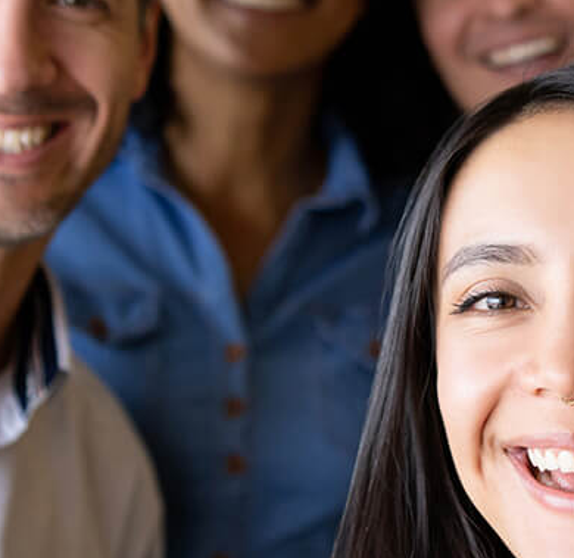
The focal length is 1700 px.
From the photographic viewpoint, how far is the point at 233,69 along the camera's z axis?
2.29 m

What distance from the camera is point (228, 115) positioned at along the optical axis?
2.34m

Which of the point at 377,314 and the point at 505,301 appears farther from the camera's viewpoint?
the point at 377,314

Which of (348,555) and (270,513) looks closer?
(348,555)

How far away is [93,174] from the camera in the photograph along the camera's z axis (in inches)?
74.3

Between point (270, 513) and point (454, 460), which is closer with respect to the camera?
point (454, 460)

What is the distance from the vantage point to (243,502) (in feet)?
7.08

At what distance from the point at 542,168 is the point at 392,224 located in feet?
3.20

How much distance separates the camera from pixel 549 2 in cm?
225

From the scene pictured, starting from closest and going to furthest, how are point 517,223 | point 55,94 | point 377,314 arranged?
point 517,223 → point 55,94 → point 377,314

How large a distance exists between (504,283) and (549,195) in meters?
0.08

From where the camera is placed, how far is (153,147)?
2.33 metres

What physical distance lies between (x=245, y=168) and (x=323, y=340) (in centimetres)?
30

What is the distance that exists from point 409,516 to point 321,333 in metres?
0.70

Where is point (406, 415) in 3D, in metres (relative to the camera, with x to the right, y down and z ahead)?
(0.11, 0.12, 1.51)

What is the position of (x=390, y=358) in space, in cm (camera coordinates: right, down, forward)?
(9, 7, 150)

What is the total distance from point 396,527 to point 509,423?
0.76ft

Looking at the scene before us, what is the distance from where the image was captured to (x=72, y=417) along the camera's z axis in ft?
6.55

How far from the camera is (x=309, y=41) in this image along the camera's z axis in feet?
7.58

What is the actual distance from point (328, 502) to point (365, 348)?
0.20m

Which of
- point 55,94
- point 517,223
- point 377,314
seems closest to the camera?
point 517,223

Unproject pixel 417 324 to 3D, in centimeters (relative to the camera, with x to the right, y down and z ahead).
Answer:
(11, 4, 148)

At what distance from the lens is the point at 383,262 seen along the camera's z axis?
7.46 ft
